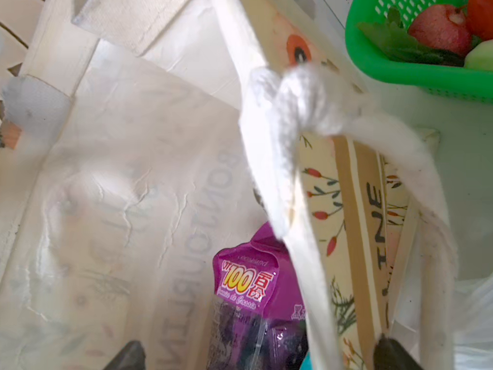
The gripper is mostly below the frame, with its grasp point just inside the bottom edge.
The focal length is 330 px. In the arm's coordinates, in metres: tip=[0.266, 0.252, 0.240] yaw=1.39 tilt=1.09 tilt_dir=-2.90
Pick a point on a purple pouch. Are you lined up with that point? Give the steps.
Purple pouch: pixel (238, 344)
Going straight down, the gripper lands at: (441, 353)
Offset right in the picture ≈ -0.108 m
Offset up in the picture ≈ 0.007 m
Picture right, in the arm's axes = (cos(yaw), sin(yaw)) = (cos(1.39), sin(1.39)) = (0.180, 0.984)
Picture up, in the arm's axes = (-sin(yaw), cos(yaw)) = (-0.984, 0.180)
Move = offset right × picture right + offset up × picture up = -0.108 × (0.180, 0.984) + 0.007 × (-0.984, 0.180) = (-0.026, -0.105) m
New position = tip + move = (0.266, 0.252) + (-0.026, -0.105) = (0.240, 0.147) m
Distance to move = √((-0.026)² + (-0.105)²) = 0.108 m
Lined up (within 0.02 m)? 0.108 ≥ 0.02, so no
